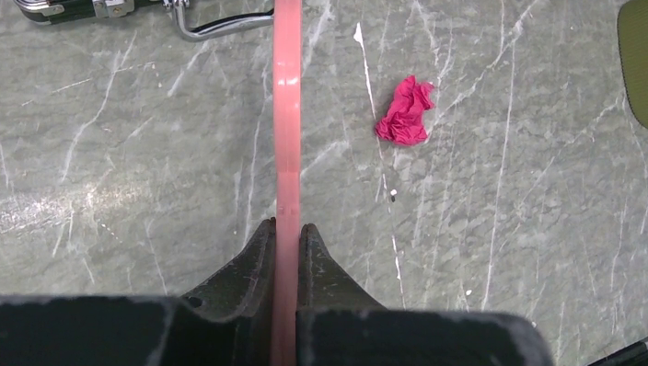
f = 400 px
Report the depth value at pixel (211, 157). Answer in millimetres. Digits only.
334
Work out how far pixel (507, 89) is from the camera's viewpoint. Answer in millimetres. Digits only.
486
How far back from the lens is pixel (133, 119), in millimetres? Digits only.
312
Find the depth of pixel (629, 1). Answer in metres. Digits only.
0.591
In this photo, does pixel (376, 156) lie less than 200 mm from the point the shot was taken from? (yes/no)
no
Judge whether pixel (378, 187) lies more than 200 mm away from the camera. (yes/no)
yes
